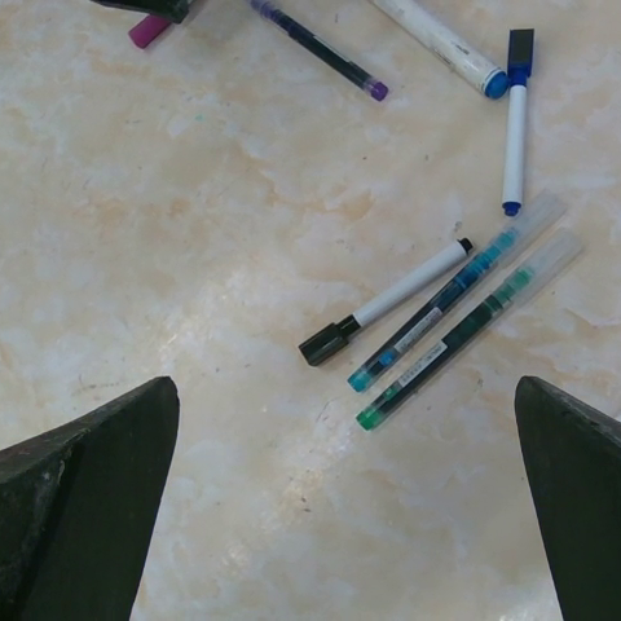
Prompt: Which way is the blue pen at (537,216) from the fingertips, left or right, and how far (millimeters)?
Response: 95 mm to the right.

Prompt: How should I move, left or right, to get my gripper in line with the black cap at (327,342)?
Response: Left.

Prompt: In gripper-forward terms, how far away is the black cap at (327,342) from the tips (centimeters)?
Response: ~9.7 cm.

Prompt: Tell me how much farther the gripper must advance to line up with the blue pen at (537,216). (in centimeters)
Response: ~14.2 cm.

